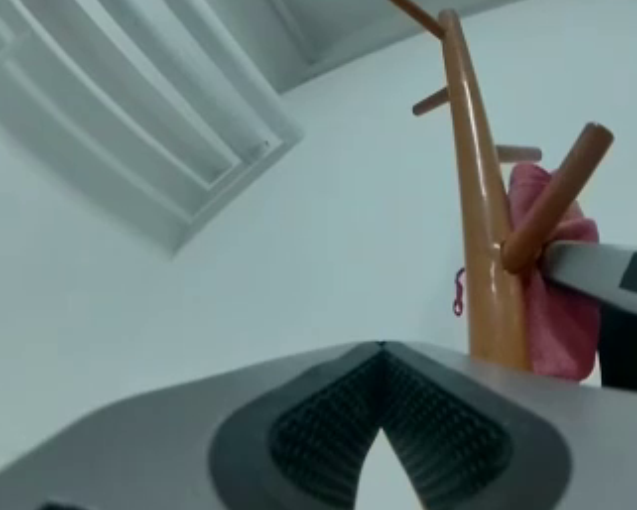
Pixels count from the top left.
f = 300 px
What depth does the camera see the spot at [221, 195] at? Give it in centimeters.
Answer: 110.2cm
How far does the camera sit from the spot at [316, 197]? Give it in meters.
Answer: 0.786m
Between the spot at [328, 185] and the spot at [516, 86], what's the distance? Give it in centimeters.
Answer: 55.7cm
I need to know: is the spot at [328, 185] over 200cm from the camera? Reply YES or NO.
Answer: NO
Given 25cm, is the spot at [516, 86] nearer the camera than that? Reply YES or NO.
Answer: NO
